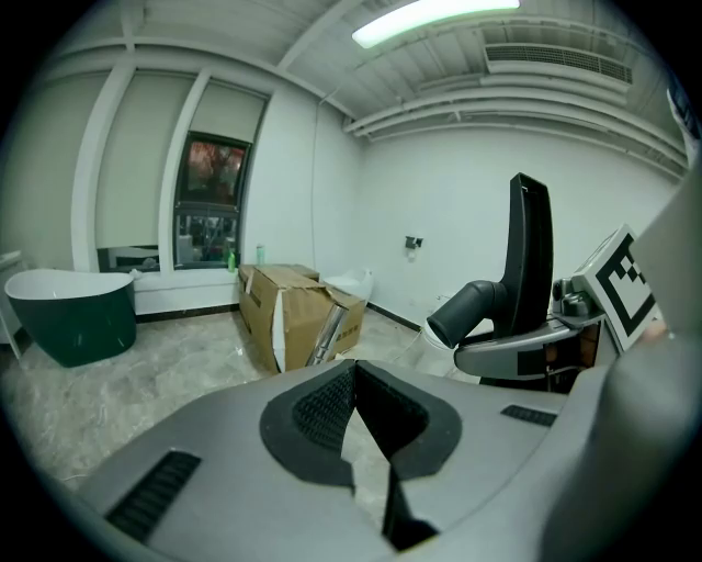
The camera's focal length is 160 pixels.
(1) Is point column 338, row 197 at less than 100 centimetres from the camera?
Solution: no
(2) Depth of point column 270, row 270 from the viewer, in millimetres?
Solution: 1080
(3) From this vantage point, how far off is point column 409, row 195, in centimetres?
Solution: 183.9
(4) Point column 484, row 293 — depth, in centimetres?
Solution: 12.9
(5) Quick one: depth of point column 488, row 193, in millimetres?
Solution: 1279
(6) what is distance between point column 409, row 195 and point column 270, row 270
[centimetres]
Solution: 175.0
